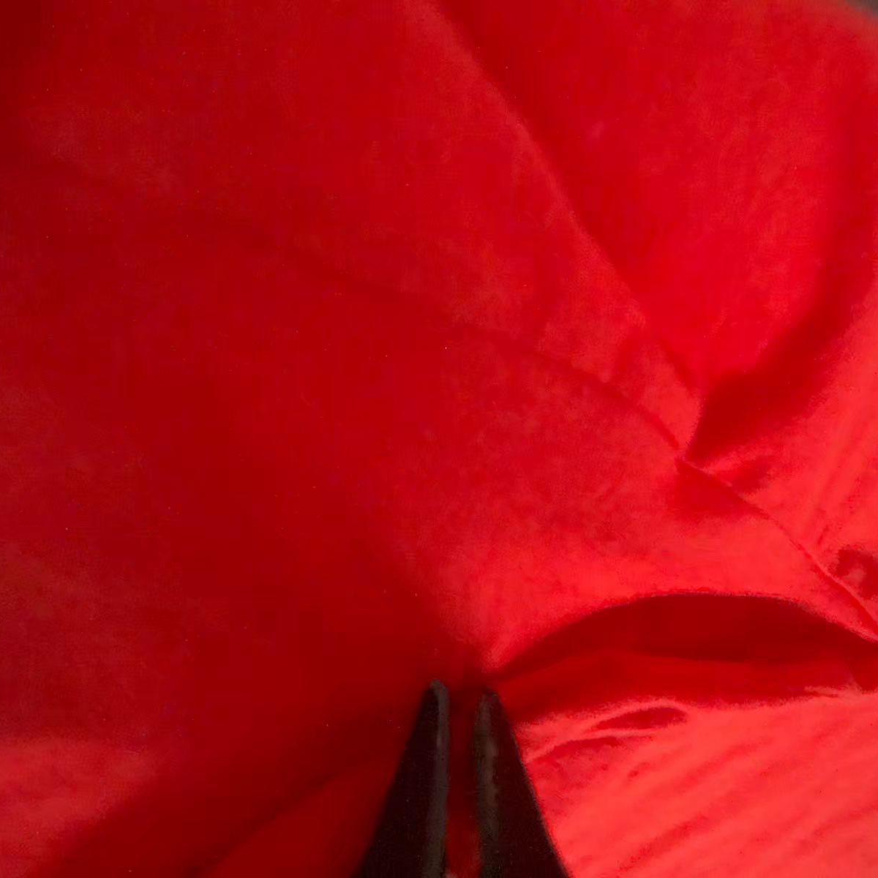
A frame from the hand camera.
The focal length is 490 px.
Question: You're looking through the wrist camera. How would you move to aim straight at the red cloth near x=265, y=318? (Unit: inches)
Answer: left 1.0 / up 2.8

